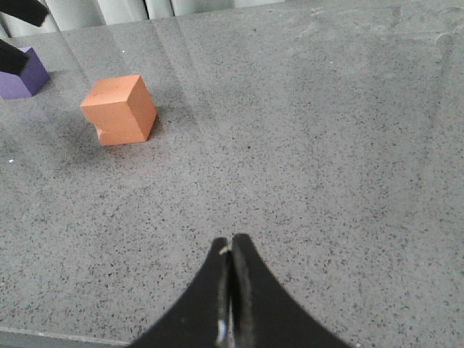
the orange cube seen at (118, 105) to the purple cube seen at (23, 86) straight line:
279 millimetres
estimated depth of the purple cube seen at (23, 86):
585 millimetres
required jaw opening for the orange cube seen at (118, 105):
87 millimetres
